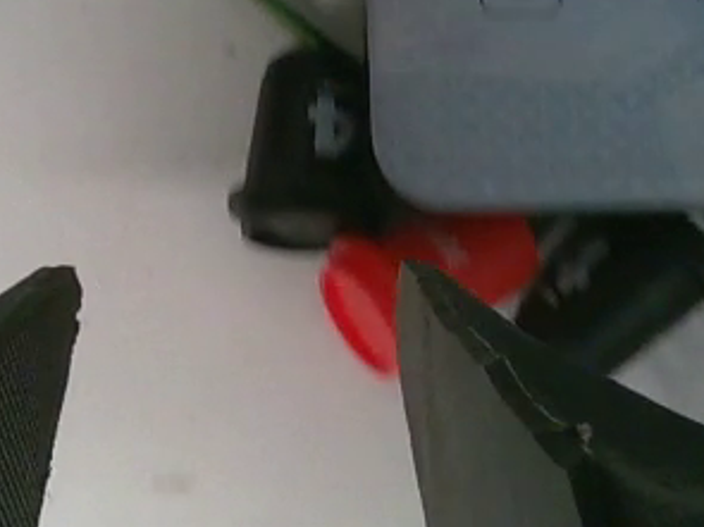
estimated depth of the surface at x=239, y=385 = 22.9cm.
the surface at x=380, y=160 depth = 19.0cm.
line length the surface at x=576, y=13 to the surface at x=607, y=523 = 14.8cm.
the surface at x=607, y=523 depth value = 6.8cm.
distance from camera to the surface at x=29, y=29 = 23.1cm.
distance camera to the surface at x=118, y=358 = 22.6cm.
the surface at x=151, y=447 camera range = 22.6cm.
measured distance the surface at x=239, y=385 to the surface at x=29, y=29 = 10.5cm.
